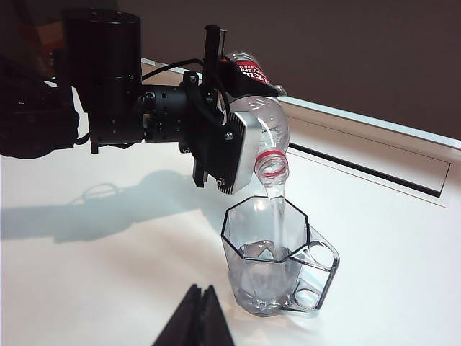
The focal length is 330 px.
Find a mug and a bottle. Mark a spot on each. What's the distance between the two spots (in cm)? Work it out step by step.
Mug: pixel (269, 284), depth: about 29.6 cm
Bottle: pixel (271, 165), depth: about 29.0 cm
Offset across the image: about 10.7 cm
Depth offset = 29.6 - 29.0 = 0.6 cm
Straight-line distance = sqrt(offset across the image^2 + depth offset^2) = sqrt(10.7^2 + 0.6^2) = 10.7 cm
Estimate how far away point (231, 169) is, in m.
0.286
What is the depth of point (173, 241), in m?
0.417
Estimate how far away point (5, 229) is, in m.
0.442
